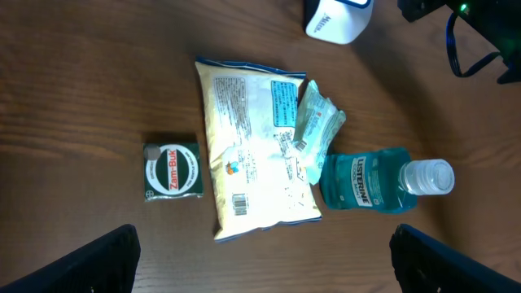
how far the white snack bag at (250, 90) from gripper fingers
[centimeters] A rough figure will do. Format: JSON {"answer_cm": 22}
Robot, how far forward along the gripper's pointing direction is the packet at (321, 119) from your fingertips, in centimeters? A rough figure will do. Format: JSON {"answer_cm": 27}
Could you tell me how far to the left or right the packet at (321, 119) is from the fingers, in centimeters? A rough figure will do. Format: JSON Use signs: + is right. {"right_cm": 8}
